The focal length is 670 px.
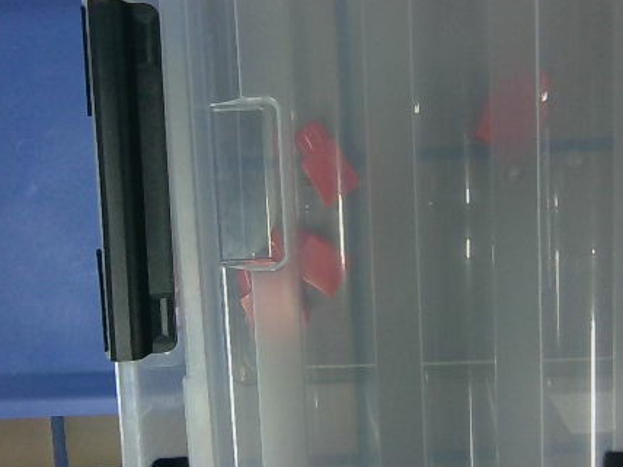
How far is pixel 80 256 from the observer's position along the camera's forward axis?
51.5cm

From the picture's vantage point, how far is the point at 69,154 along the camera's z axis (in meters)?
0.51

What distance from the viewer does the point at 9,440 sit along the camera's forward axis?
538 mm

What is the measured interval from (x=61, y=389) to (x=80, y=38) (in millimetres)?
260

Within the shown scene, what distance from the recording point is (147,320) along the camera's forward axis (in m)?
0.35

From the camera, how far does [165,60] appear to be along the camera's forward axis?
13.74 inches

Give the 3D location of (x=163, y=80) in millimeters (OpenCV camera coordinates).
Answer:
(-75, -78, 348)

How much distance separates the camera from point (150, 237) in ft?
1.13

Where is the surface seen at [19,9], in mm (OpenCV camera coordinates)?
(-210, -162, 495)

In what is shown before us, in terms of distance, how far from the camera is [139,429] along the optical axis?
346 mm

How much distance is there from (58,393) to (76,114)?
0.21 meters

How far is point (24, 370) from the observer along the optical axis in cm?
53.0

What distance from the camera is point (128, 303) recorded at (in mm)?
342

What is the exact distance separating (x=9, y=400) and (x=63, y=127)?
0.679ft

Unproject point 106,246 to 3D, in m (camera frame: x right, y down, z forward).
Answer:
(-0.101, 0.006, 0.339)
